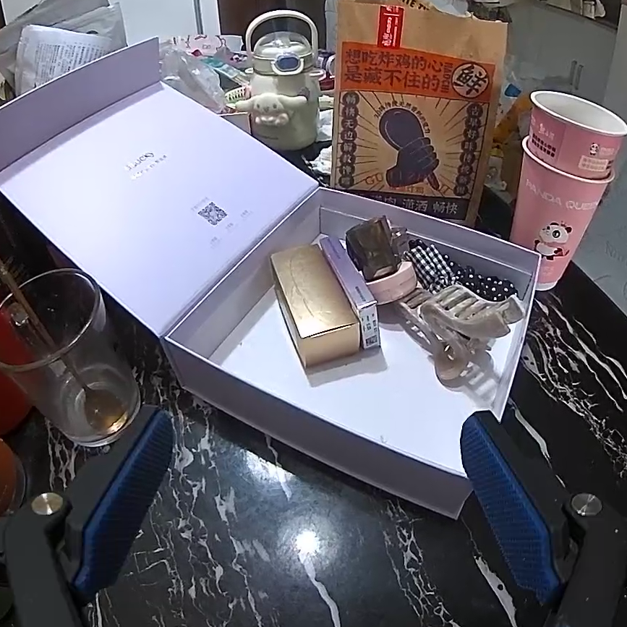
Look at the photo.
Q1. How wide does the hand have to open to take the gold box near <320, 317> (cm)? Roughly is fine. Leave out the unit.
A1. 5

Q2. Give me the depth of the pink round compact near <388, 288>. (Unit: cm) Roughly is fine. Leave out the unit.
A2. 35

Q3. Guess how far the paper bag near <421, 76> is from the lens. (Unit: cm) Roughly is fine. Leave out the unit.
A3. 35

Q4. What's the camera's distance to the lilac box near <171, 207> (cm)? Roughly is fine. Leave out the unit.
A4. 35

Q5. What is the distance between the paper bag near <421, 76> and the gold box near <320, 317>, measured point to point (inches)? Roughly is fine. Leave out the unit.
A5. 9

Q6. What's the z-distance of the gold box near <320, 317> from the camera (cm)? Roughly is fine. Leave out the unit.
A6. 32

